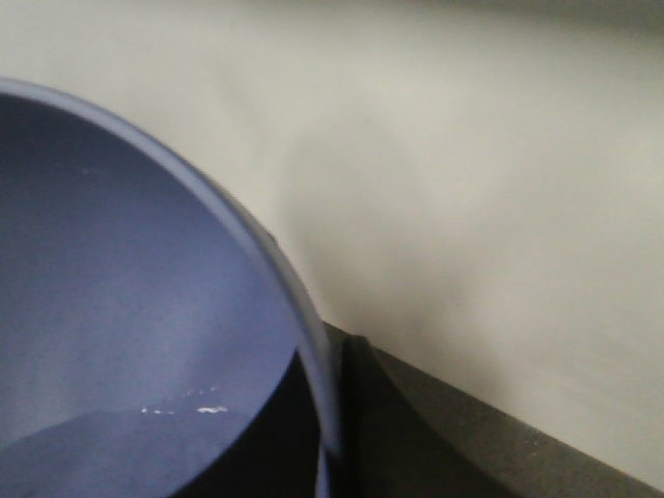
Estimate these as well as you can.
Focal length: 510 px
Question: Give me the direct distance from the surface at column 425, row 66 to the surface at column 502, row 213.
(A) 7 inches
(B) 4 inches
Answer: (B)

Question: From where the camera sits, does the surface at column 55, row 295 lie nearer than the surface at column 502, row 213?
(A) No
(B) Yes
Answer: (B)

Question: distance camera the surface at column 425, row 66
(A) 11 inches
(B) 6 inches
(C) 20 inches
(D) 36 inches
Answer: (A)

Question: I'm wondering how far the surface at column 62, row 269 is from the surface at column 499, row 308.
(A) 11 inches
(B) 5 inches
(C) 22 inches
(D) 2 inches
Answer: (A)

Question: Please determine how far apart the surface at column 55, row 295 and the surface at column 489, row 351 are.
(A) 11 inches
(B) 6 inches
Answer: (A)

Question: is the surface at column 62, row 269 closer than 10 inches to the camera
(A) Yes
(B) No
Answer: (A)

